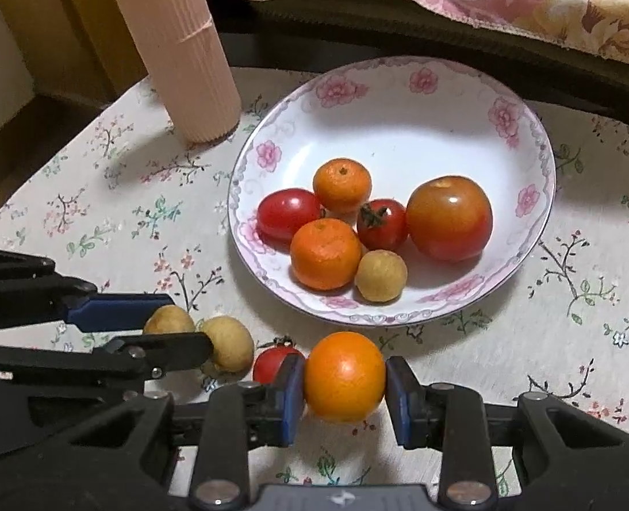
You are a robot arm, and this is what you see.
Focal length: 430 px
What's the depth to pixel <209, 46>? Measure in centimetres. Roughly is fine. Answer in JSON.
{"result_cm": 28}

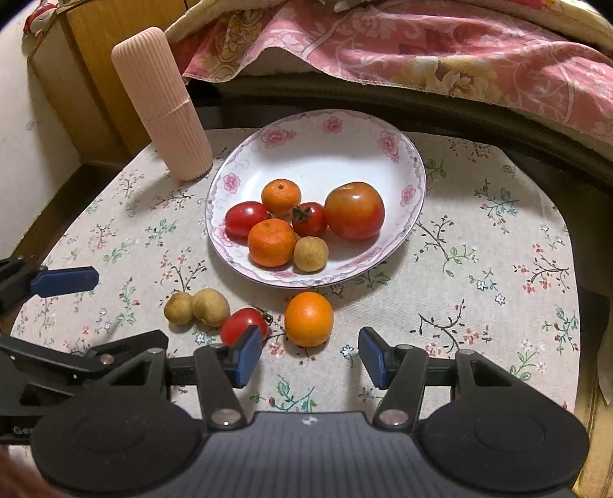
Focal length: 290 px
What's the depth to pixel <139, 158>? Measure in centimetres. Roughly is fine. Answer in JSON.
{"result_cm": 37}

